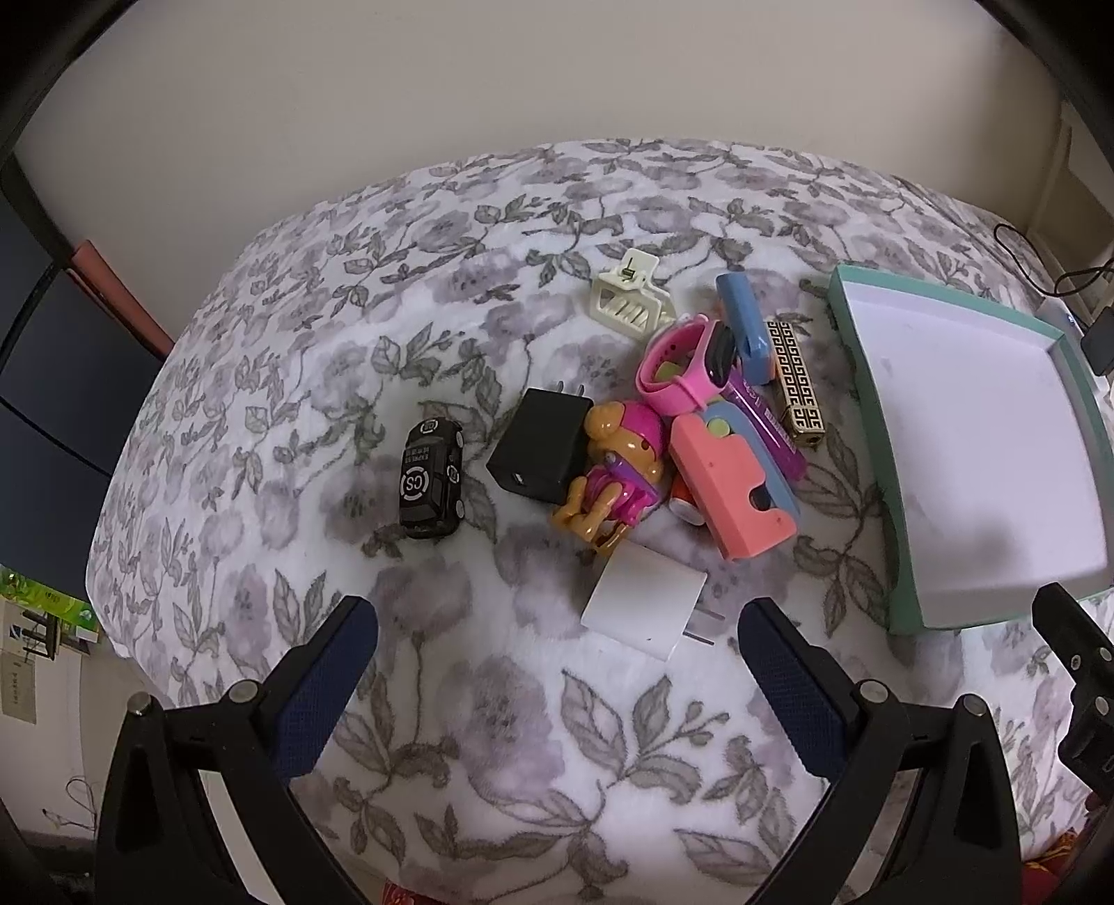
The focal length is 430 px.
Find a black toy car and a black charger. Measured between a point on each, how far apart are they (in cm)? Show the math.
Black toy car: pixel (431, 510), depth ≈ 21.0 cm
Black charger: pixel (539, 454), depth ≈ 20.4 cm
Difference across the image ≈ 6.2 cm
Depth difference = 21.0 - 20.4 = 0.6 cm
Straight-line distance = √(difference across the image² + depth difference²) = √(6.2² + 0.6²) = 6.2 cm
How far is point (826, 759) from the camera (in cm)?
5.8
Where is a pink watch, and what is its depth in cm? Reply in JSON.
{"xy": [670, 390], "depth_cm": 17.3}
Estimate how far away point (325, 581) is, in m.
0.23
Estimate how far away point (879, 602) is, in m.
0.16
